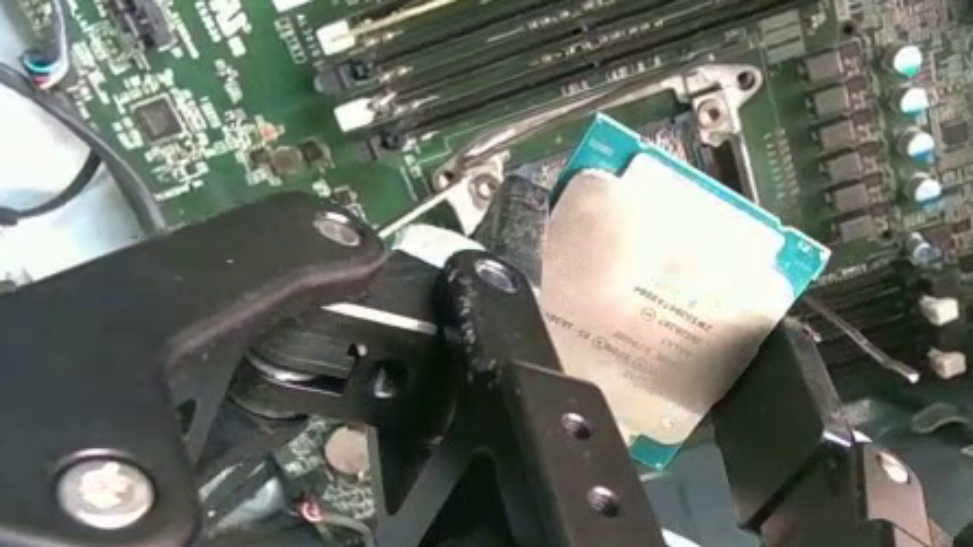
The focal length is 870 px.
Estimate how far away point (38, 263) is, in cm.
28.6
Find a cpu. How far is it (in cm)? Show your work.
Position in the image: (663, 307)
Edge pixels: (546, 238), (746, 363)
Size in the image = sqrt((746 - 546)^2 + (363 - 238)^2) = 236 px
True size: about 3.9 cm
Distance = focal length * true size / size in the image = 870 * 3.9 / 236 = 14.4 cm
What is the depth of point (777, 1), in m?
0.245
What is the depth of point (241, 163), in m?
0.263
